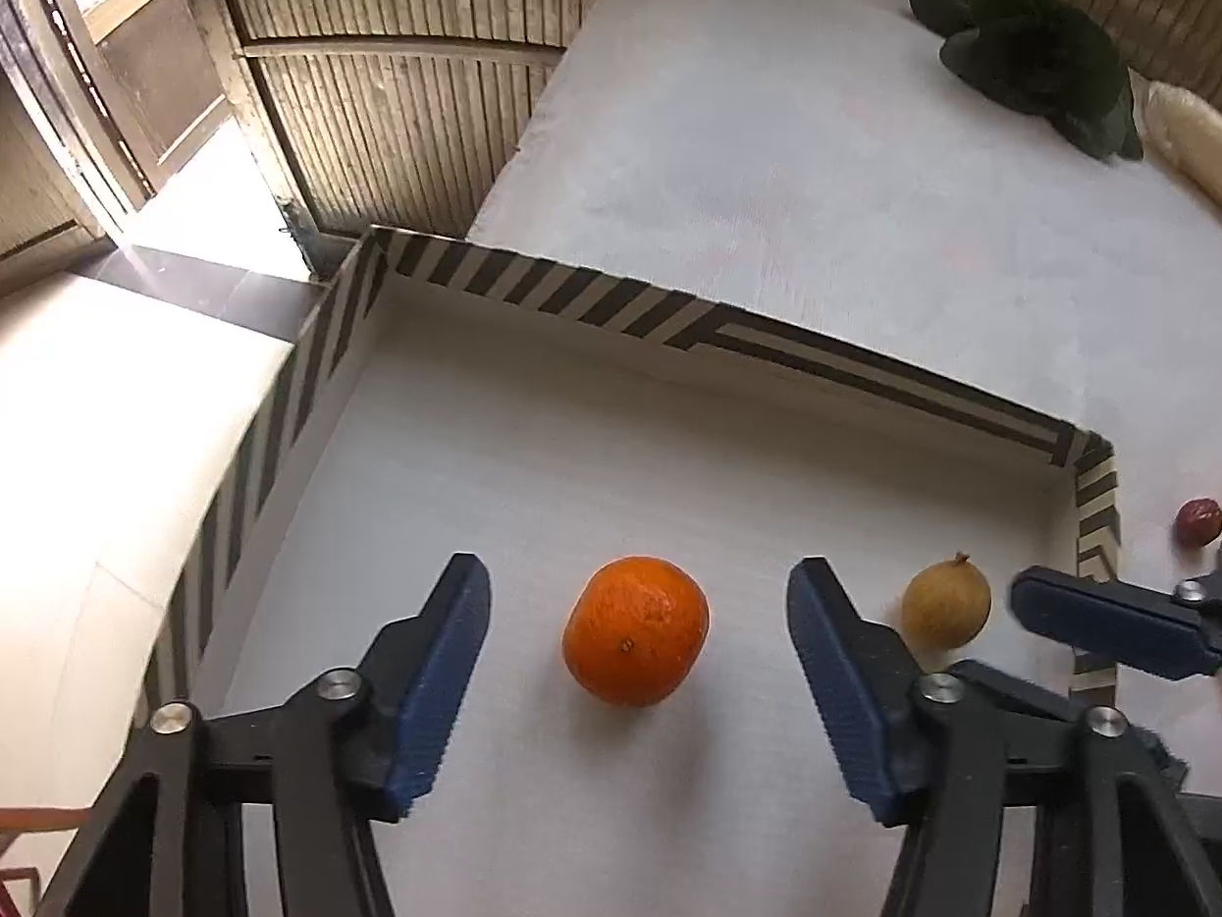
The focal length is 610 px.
Q1. If I'm looking through this camera, how far away is the small yellow-brown fruit at <944, 602>? Reply in plain English.
A1. Looks like 12.8 cm.

Q2. In the real world, how wide is the orange mandarin at <637, 644>? Reply in plain English.
A2. I'd estimate 2.8 cm.

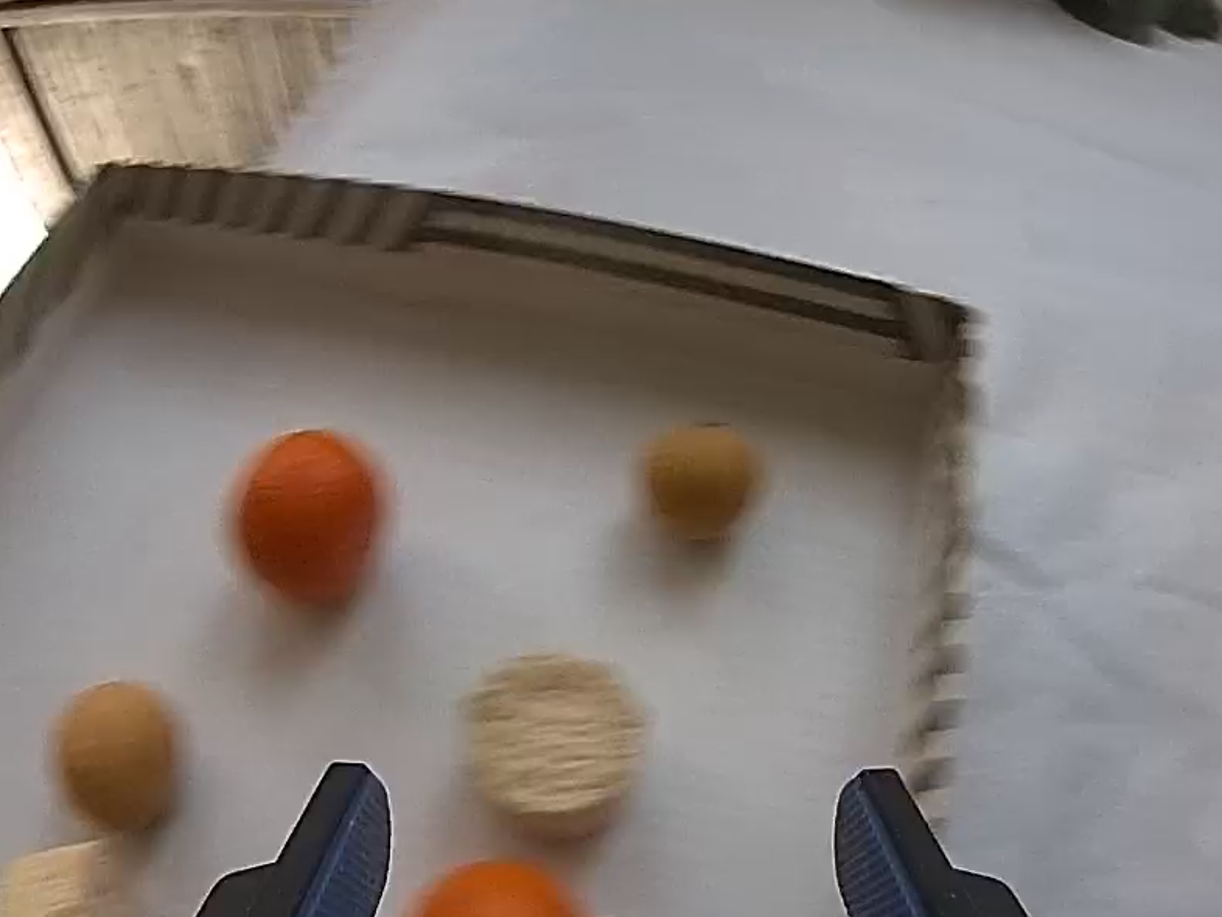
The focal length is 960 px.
Q3. If I'm looking through this camera, how far away is the tan round fruit at <698, 479>? Reply in plain English.
A3. Looks like 18.5 cm.

Q4. In the real world, how wide is the tan round fruit at <698, 479>? Reply in plain English.
A4. I'd estimate 2.4 cm.

